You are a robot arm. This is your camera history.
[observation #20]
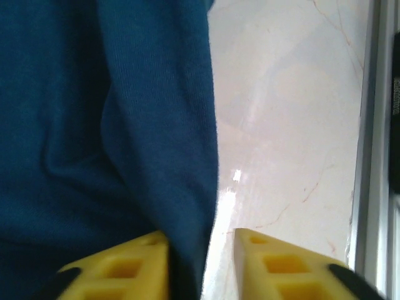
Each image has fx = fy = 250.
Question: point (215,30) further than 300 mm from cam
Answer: no

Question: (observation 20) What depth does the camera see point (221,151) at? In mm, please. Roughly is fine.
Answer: 154

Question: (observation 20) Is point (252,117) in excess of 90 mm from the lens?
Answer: yes

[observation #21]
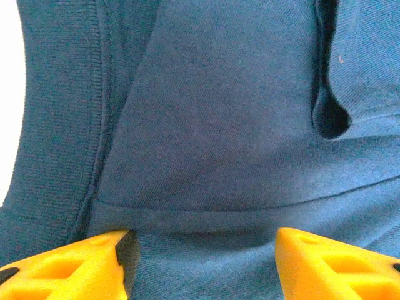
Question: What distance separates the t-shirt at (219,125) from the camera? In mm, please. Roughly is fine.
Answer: 85

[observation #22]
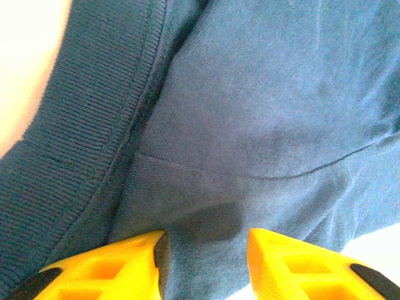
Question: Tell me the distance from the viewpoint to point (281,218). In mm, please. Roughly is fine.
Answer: 124

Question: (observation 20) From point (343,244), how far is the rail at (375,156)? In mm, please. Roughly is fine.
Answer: 89

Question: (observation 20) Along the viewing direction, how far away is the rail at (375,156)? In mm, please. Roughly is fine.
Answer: 213

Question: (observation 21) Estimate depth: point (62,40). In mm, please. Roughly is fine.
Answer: 76

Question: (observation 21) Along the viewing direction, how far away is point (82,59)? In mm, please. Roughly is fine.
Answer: 73

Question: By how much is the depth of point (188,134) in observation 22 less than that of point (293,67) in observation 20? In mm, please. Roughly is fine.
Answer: 116

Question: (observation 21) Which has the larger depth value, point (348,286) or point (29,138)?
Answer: point (29,138)

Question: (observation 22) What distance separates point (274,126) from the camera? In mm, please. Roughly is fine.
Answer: 108

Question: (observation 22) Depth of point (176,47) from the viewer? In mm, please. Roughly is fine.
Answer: 77

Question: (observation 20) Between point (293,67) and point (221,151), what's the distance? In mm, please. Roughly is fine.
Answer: 103

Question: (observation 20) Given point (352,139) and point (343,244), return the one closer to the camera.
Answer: point (343,244)

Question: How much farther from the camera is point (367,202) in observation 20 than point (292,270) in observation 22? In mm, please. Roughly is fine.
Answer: 124

